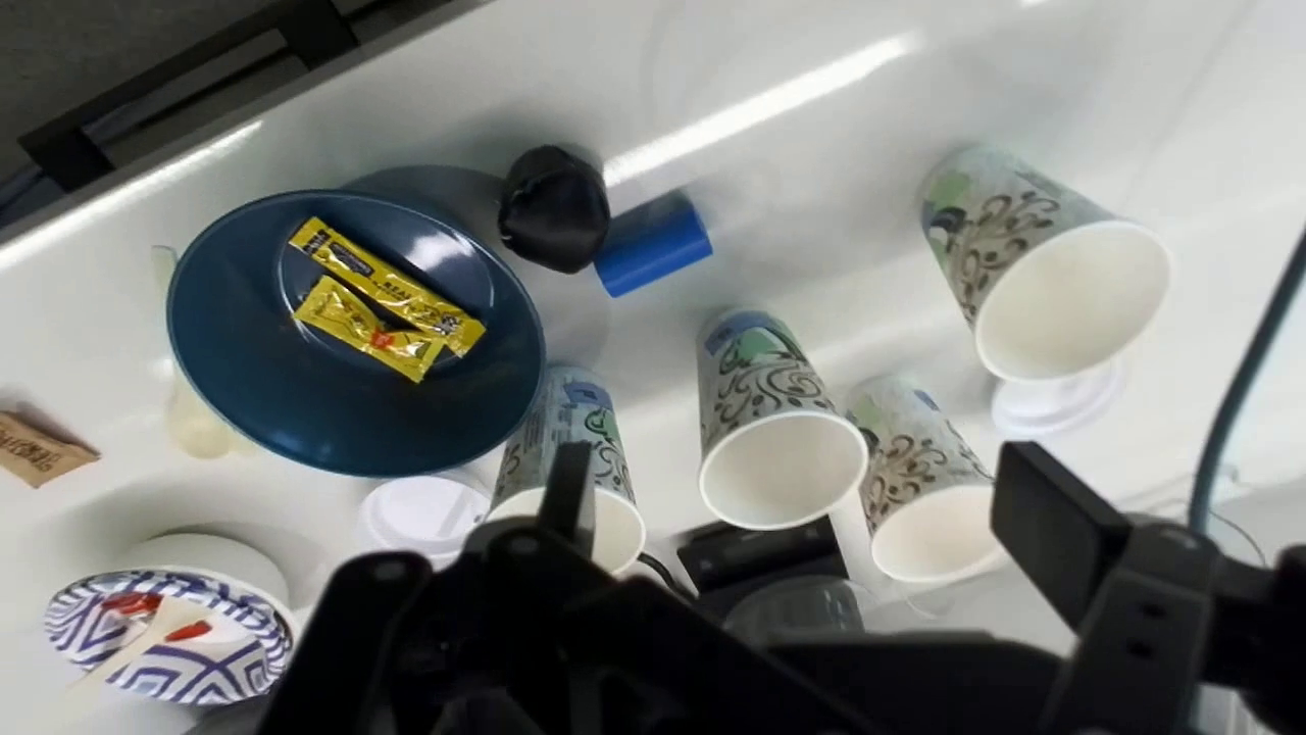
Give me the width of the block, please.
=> 6.1 cm.
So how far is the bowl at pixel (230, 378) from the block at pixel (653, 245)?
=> 23.0 cm.
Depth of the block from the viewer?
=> 39.1 cm.
